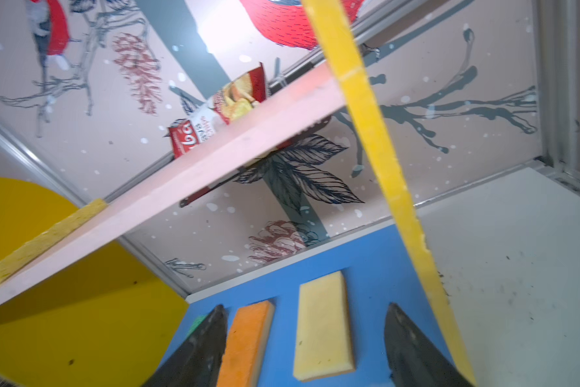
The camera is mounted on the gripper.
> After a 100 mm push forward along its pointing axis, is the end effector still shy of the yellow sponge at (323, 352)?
no
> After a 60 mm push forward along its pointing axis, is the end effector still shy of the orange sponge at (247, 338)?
yes
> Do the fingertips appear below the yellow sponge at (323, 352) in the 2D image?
no
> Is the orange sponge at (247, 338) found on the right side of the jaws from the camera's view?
no
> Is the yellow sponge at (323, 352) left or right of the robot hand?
right
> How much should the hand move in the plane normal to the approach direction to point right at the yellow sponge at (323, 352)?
21 mm to the right, 184 mm down
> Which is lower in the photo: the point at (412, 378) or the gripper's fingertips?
the point at (412, 378)
